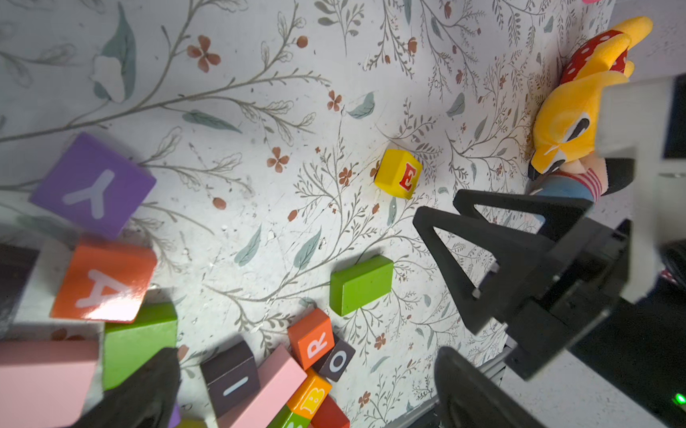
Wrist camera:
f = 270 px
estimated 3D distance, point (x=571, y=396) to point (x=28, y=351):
83 centimeters.
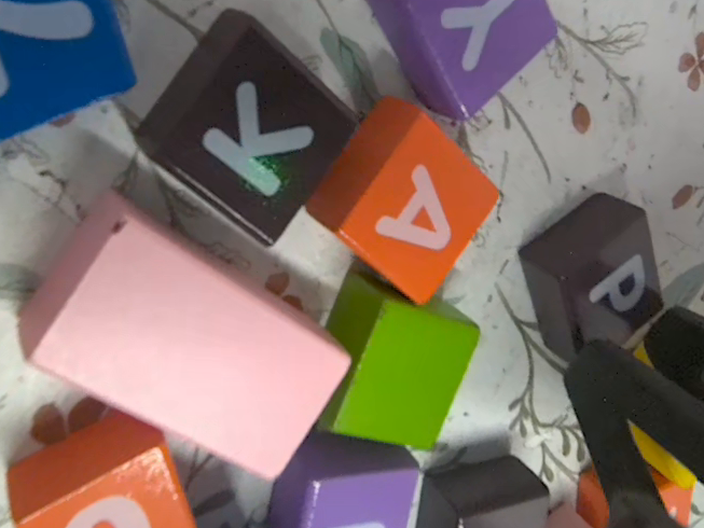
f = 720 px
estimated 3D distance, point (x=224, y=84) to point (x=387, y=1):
4 centimeters.
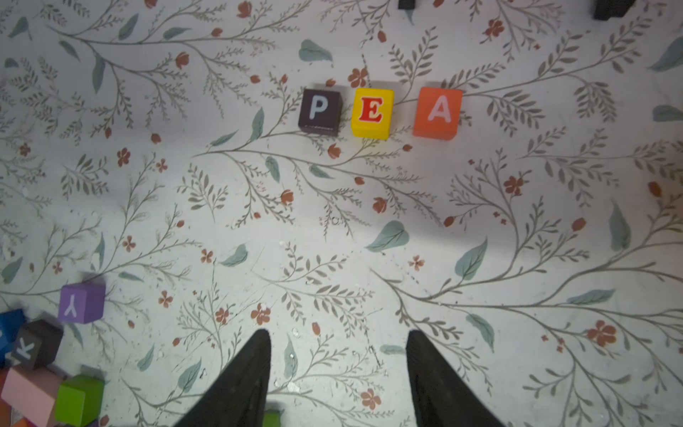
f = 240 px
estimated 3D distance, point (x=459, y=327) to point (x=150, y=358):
27 centimeters.
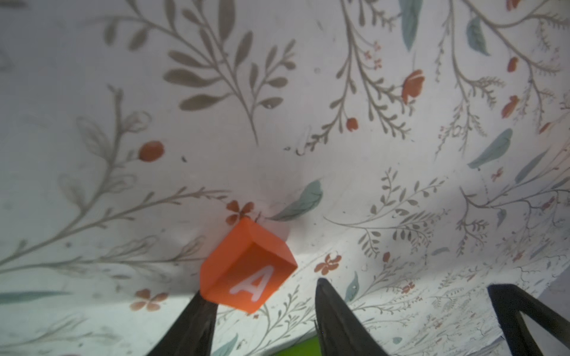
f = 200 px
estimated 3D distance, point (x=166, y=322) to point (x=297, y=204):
9 centimeters.
